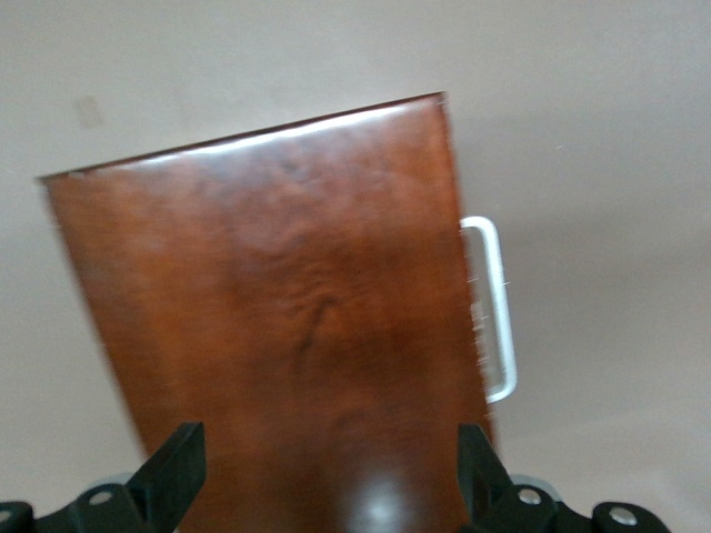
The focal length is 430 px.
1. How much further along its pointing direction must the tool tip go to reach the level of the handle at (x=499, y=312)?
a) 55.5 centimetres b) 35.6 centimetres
b)
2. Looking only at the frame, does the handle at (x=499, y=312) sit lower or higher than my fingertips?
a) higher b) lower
a)
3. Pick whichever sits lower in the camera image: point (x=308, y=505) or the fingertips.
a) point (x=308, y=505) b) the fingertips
a)
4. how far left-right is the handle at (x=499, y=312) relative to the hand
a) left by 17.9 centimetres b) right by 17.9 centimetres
b)
